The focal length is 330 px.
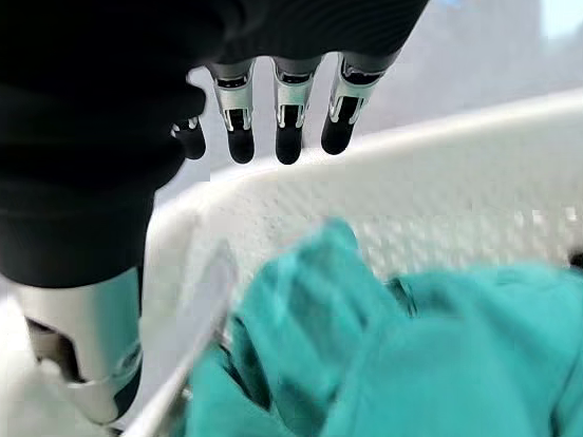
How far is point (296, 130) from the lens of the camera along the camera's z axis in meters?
0.182

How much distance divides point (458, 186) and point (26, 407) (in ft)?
0.830

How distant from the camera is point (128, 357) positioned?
0.233 feet

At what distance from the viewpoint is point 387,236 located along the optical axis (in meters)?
0.252

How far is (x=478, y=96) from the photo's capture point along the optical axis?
39.6cm

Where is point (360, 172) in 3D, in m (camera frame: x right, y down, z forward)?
(0.048, -0.031, 0.240)

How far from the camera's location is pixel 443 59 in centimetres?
39.7

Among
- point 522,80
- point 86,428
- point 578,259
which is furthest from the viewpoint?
point 522,80

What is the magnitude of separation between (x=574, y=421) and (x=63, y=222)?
0.166 metres

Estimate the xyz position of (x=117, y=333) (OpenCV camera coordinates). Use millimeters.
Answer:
(-38, 25, 67)

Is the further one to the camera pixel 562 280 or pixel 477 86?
pixel 477 86

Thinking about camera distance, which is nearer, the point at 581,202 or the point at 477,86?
the point at 581,202

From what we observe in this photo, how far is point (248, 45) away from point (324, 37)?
1.8cm

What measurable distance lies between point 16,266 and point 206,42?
50 millimetres

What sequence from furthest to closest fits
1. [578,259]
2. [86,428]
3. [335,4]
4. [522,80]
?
[522,80] > [578,259] > [86,428] > [335,4]

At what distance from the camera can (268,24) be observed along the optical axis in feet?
0.231

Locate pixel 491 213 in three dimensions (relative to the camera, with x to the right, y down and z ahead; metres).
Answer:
(0.128, -0.002, 0.226)

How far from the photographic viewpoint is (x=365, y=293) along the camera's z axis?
0.475 ft

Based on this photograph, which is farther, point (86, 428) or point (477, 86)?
point (477, 86)

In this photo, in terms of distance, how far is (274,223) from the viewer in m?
0.260

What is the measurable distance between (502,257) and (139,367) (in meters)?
0.233

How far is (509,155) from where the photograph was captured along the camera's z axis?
21.5cm

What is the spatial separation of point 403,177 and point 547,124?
7.8 centimetres
